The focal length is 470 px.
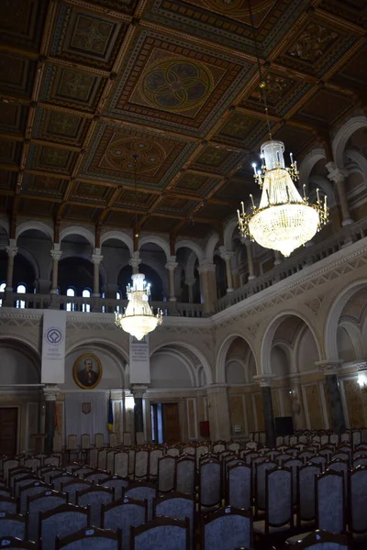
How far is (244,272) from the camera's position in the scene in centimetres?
2219

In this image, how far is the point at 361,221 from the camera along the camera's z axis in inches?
522

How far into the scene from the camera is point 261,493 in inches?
279

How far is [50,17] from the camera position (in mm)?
10016

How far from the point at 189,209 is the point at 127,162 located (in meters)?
4.48

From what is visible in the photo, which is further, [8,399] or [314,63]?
[8,399]

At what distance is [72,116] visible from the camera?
13594 mm

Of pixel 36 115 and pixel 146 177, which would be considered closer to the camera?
pixel 36 115

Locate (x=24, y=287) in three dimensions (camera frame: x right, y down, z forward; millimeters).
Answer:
(-7374, 574, 21719)

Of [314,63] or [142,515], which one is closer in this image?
[142,515]

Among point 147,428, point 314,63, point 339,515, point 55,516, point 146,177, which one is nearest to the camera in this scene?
point 55,516

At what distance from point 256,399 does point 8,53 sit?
651 inches

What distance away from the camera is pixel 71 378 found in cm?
2000

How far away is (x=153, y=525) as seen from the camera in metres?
3.71

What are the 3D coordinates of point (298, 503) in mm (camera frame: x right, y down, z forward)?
(1571, 3124, 6398)

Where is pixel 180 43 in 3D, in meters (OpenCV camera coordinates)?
(-0.08, -5.47, 11.08)

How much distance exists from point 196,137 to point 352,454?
33.8 feet

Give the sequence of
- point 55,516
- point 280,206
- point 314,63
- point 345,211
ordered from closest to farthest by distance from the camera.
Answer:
point 55,516, point 280,206, point 314,63, point 345,211

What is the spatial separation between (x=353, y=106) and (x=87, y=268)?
14100 millimetres

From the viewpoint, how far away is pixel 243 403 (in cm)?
2131

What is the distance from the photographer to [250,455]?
29.6 feet

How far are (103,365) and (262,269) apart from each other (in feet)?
27.2

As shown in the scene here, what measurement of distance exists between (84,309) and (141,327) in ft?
24.0
